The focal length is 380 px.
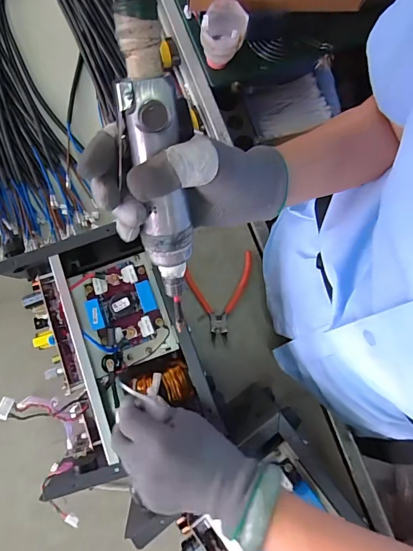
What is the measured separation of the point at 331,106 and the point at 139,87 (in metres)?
0.586

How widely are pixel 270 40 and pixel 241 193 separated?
50.6cm

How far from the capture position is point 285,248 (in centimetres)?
48.6

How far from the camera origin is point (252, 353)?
603 mm

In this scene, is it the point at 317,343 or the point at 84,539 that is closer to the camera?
the point at 317,343

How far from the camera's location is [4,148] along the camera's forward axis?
2.153 feet

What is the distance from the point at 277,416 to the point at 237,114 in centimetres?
49.0

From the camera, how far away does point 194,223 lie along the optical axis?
313 mm

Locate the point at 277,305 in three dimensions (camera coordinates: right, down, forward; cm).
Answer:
(8.8, 3.1, 53.2)

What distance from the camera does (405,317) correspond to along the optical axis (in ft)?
0.872

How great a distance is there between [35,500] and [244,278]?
434 millimetres

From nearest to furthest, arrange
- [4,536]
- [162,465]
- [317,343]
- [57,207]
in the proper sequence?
[162,465]
[317,343]
[4,536]
[57,207]

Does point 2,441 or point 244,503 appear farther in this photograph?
point 2,441

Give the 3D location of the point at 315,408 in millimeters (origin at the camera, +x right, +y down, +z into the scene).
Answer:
(147, 177, 601)

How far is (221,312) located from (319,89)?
473mm

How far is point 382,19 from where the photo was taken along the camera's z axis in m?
0.325

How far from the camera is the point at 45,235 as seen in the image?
0.655m

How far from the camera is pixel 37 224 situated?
0.653 meters

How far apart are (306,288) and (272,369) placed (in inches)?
7.72

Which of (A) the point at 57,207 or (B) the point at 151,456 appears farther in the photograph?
(A) the point at 57,207

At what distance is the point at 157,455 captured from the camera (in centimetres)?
35.8

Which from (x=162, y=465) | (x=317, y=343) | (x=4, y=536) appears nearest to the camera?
(x=162, y=465)

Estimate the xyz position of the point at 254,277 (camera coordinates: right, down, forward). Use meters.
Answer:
(0.065, -0.006, 0.595)
